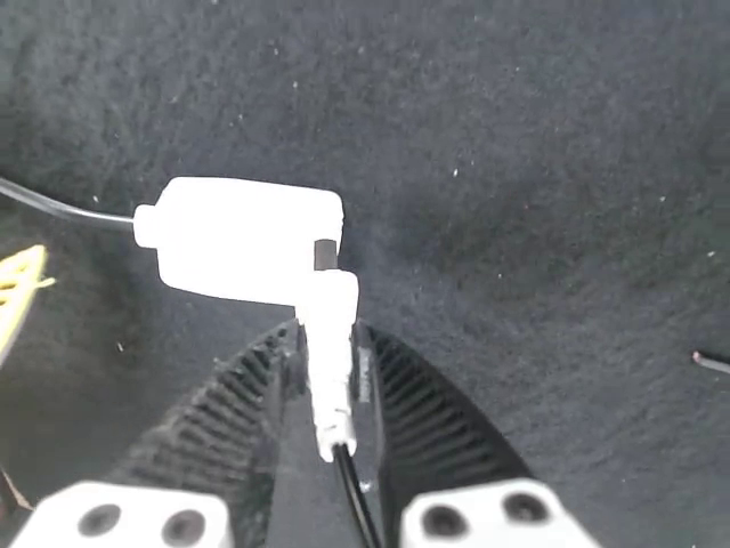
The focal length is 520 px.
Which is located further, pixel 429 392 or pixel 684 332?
pixel 684 332

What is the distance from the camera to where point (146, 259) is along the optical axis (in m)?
0.163

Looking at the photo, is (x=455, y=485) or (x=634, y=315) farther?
(x=634, y=315)

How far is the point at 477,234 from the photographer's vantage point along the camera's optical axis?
5.90 inches

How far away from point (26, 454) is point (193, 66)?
0.195 m

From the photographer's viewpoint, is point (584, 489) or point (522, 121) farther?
point (584, 489)

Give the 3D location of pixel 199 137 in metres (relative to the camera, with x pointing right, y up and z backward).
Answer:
(-0.042, 0.034, -0.137)

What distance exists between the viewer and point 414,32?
0.119m

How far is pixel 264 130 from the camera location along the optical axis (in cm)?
13.5

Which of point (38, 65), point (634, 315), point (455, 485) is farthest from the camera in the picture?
point (634, 315)

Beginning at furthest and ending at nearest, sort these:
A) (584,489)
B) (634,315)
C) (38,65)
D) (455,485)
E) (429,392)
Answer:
(584,489) > (634,315) > (38,65) > (429,392) > (455,485)

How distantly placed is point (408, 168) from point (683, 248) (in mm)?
82

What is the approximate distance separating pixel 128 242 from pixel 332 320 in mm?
75

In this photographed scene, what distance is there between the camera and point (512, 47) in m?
0.120

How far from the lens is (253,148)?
138mm

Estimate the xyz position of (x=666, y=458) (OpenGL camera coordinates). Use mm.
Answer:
(118, -74, -199)

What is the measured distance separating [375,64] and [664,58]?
67mm

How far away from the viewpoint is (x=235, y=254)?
14.2 centimetres

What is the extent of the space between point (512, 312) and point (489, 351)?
0.058ft

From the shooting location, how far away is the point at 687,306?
15.9 centimetres

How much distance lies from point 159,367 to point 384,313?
87mm

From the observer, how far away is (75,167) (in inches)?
5.69

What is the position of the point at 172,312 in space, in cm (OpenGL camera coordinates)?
(-6.2, -1.5, -17.4)
